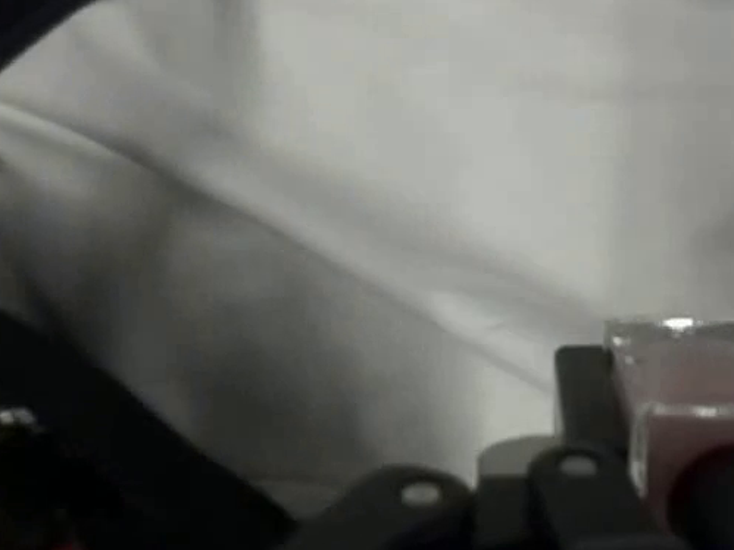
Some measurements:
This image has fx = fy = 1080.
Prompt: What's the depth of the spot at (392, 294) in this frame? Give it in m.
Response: Looks like 0.261 metres.

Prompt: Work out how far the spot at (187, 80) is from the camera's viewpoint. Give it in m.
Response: Estimated at 0.275 metres.

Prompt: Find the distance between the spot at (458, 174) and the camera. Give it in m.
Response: That's 0.261 metres.

